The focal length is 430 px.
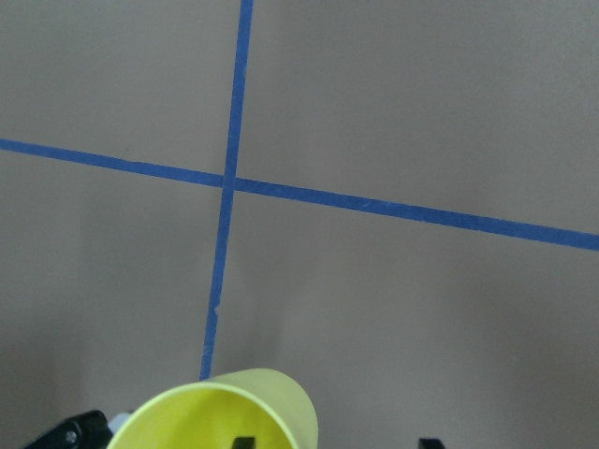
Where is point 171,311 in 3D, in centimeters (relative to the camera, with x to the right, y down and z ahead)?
(-10.8, 7.4, 36.4)

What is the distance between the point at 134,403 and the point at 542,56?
415 millimetres

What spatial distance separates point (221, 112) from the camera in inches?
13.21

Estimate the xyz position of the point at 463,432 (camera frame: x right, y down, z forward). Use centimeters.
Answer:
(11.3, 14.5, 29.8)

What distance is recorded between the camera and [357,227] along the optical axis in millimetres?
309

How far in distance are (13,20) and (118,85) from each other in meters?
0.13

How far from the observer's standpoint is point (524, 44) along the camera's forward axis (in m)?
0.27

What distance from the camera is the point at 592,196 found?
10.35 inches

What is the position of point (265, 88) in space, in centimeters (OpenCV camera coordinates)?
(-2.6, -10.1, 32.3)

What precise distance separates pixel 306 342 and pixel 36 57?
13.65 inches

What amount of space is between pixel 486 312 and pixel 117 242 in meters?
0.30

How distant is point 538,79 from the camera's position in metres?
0.27

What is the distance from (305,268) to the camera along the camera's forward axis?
324 millimetres

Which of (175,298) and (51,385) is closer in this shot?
(175,298)

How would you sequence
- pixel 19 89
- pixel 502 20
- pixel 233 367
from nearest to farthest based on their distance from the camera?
pixel 502 20 < pixel 233 367 < pixel 19 89

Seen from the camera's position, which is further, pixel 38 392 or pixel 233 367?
pixel 38 392

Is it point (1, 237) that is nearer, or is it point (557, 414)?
point (557, 414)

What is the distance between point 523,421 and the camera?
28.6 centimetres

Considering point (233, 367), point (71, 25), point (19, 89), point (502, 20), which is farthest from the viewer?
point (19, 89)

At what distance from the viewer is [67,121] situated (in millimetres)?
383

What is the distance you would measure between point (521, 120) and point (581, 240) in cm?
8.4

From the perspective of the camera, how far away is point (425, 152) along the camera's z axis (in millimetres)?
291

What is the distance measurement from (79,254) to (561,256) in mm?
383
